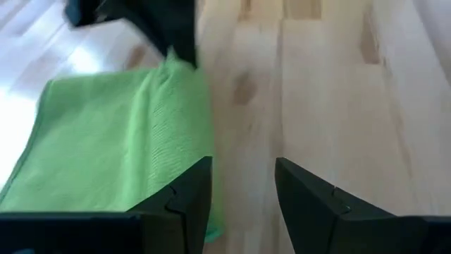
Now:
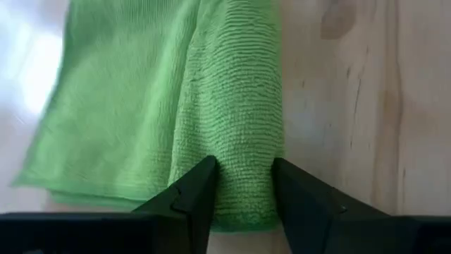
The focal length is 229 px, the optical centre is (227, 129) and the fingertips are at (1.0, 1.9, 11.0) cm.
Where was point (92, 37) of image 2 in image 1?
[62, 112]
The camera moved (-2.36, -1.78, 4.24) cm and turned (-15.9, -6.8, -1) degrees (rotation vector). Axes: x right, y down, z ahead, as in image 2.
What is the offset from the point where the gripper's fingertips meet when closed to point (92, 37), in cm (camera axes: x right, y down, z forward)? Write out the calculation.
In image 1: (62, 112)
Lens distortion: small
With the camera's turn undone = (62, 112) rotated by (15.9, 6.8, 1) degrees = (93, 46)
Parallax in y = 46 - 37 = 9 px, too small to triangulate
Estimated depth: about 15.1 cm
Right of the camera = (x - centre x) * depth / focal length = (92 - 227) * 15.1 / 229 = -8.9 cm
Down from the camera = (y - centre y) * depth / focal length = (37 - 129) * 15.1 / 229 = -6.1 cm
From the fingertips = (right, down, depth) - fingertips = (-8.9, -6.1, 15.1) - (1.0, 1.9, 11.0) = (-9.9, -8.0, 4.1) cm
If I closed now, would that point be between the fingertips? no
